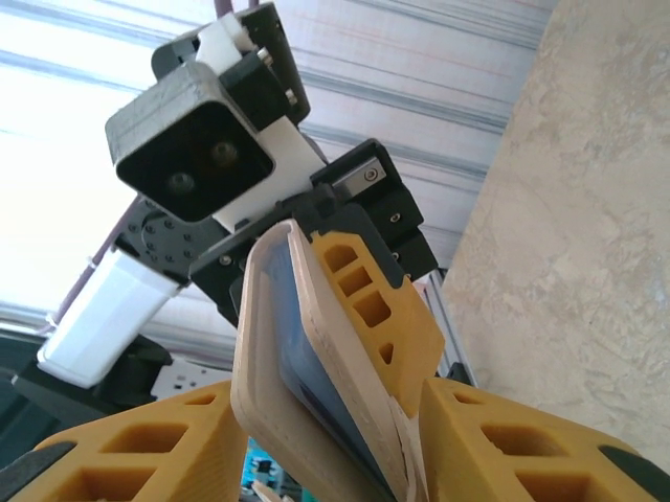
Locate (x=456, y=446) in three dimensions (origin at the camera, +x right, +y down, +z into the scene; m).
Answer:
(0.021, 0.033, 0.068)

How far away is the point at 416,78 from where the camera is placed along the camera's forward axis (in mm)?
567

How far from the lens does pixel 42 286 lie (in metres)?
0.750

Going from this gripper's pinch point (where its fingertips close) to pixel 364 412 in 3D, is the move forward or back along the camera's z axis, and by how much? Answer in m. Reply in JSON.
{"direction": "back", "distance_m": 0.019}

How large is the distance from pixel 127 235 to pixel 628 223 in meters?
0.351

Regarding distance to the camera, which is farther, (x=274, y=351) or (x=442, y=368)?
(x=442, y=368)

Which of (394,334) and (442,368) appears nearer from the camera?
(394,334)

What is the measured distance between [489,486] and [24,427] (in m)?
0.658

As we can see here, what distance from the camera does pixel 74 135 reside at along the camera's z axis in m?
0.627

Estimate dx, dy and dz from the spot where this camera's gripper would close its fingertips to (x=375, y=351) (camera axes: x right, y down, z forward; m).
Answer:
(0.012, -0.003, 0.030)

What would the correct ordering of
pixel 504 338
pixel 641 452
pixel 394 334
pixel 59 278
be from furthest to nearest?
1. pixel 59 278
2. pixel 504 338
3. pixel 641 452
4. pixel 394 334

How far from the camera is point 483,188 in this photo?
1.885 ft

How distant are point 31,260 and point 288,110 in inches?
30.88

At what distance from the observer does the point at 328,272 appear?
0.142 meters

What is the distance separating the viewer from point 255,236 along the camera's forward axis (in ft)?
0.553

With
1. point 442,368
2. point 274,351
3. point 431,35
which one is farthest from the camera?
point 442,368

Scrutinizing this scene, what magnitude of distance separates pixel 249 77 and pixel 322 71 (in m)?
0.481

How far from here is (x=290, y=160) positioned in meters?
0.168

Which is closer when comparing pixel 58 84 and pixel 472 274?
pixel 472 274

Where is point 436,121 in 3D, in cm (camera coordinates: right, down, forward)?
(14.9, -18.2, 59.2)

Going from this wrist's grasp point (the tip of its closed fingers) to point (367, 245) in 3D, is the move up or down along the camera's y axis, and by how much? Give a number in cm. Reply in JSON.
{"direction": "up", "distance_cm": 3.5}

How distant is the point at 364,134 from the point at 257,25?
42.5 centimetres

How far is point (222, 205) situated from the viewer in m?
0.153

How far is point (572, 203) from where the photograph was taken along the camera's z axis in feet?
1.219

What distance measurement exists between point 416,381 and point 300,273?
0.193ft

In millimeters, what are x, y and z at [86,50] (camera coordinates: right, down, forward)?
(-345, -277, 572)

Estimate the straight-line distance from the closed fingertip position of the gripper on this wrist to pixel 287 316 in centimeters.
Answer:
2.1
